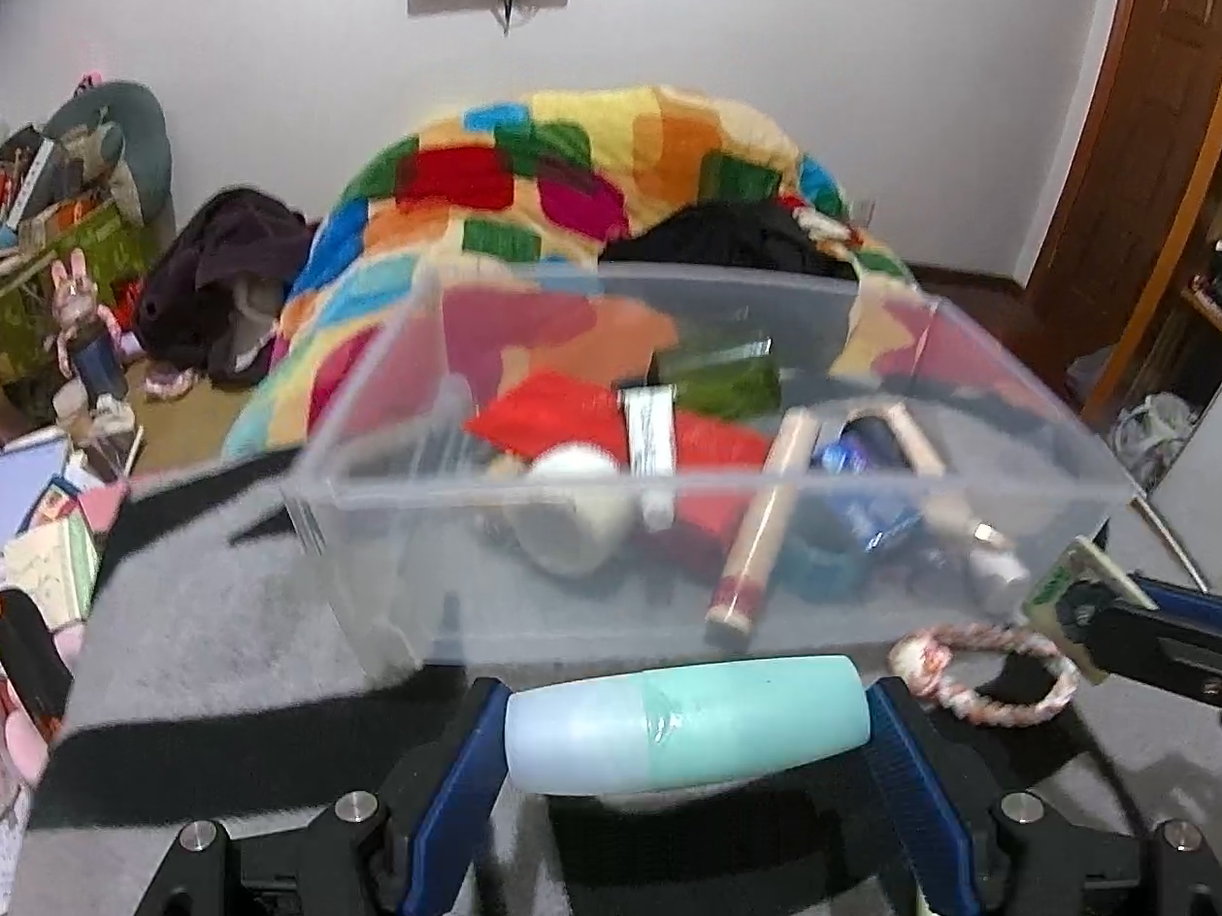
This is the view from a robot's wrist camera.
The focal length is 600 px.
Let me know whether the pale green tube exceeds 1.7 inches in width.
No.
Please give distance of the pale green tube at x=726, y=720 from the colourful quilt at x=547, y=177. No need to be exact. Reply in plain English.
That's roughly 31 inches.
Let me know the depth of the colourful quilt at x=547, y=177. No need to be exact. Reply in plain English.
Close to 27 inches.
